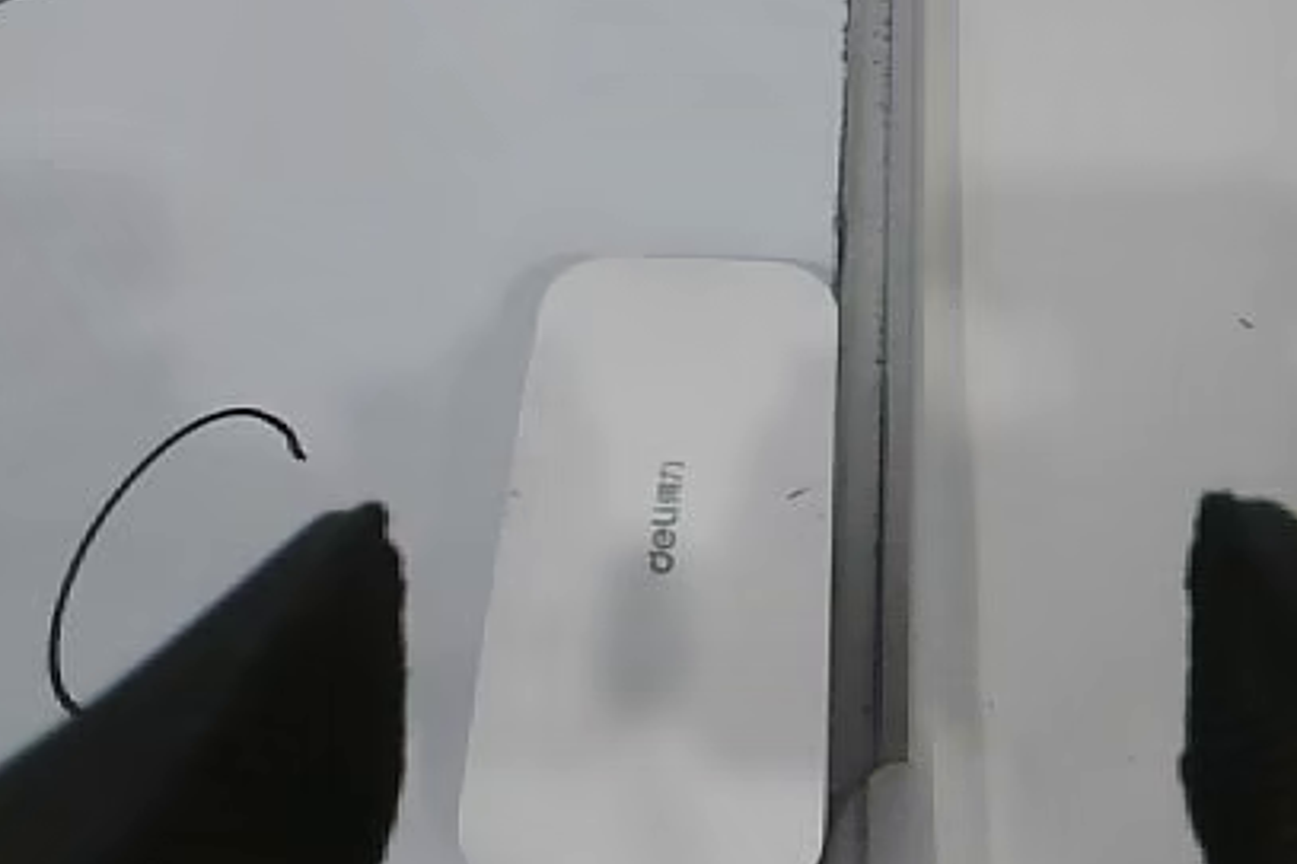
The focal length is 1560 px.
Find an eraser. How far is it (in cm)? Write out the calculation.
Position in the image: (654, 591)
Edge pixels: (492, 581), (829, 599)
Size in pixels = sqrt((829 - 492)^2 + (599 - 581)^2) = 337 px
Physical size ≈ 6.2 cm
Distance = focal length * physical size / size in pixels = 1560 * 6.2 / 337 = 28.7 cm
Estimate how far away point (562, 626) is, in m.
0.281
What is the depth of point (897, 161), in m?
0.386
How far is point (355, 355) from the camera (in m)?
0.351
